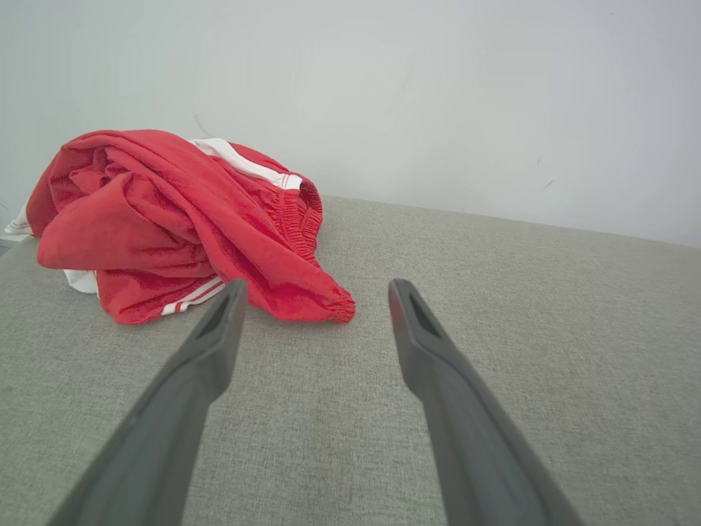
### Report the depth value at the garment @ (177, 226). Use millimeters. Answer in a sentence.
The range from the camera to the garment @ (177, 226) is 201 millimeters.

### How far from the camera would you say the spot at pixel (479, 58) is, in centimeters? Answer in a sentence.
The z-distance from the camera to the spot at pixel (479, 58) is 48.5 centimeters.

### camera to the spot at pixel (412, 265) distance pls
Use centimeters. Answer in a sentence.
The spot at pixel (412, 265) is at a depth of 31.5 centimeters.

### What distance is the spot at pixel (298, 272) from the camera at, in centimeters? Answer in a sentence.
The distance from the camera to the spot at pixel (298, 272) is 22.1 centimeters.

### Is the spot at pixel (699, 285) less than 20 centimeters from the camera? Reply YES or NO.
NO

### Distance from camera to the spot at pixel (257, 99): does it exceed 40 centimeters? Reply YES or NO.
YES

